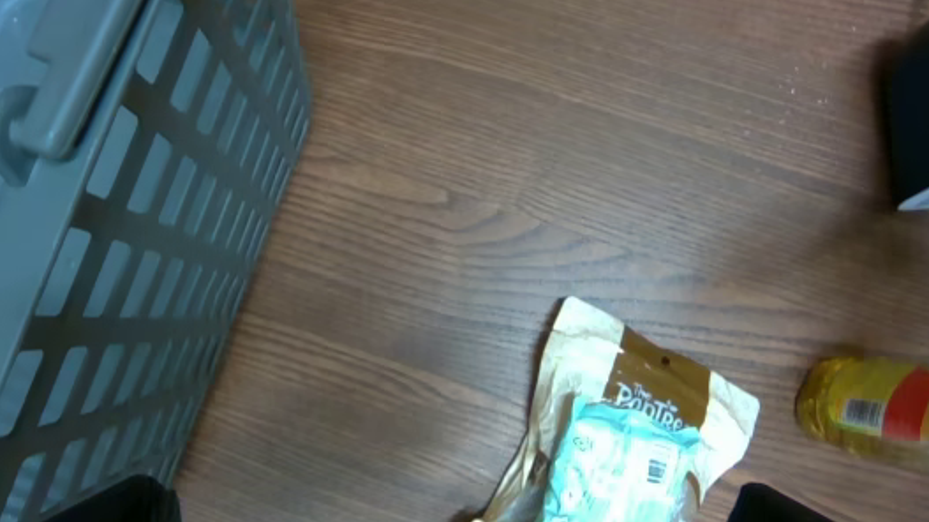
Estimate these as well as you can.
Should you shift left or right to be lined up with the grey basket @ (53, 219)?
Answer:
Left
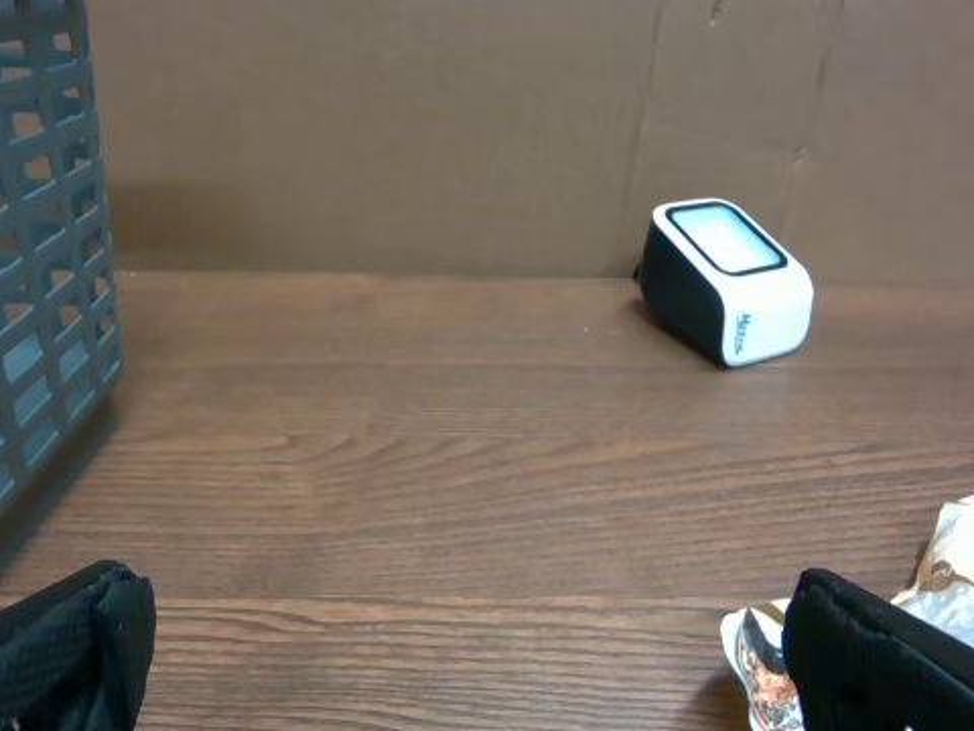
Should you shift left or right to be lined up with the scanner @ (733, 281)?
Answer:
Right
